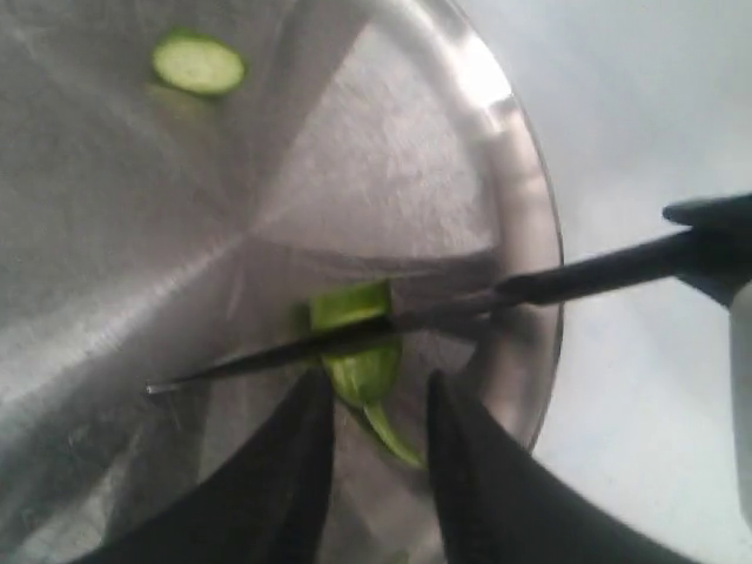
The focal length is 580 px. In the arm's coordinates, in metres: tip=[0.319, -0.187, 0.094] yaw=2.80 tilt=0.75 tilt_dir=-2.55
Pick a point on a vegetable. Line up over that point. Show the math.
Vegetable: at (192, 61)
Spot straight below the gripper: (271, 402)
Error right in the picture: about -0.034 m
Error up in the picture: about 0.098 m
Picture right, in the arm's axes = (cos(yaw), sin(yaw)) = (cos(2.80), sin(2.80)) = (-0.942, 0.335)
Picture up, in the arm's axes = (-sin(yaw), cos(yaw)) = (-0.335, -0.942)
Move = error right * picture right + error up * picture up = -0.034 * (-0.942, 0.335) + 0.098 * (-0.335, -0.942) = (-0.001, -0.104) m
Target = tip + move = (0.319, -0.187) + (-0.001, -0.104) = (0.318, -0.291) m
Length of the move = sqrt((-0.001)^2 + (-0.104)^2) = 0.104 m
Lined up already (within 0.02 m)? 0.104 >= 0.02, so no
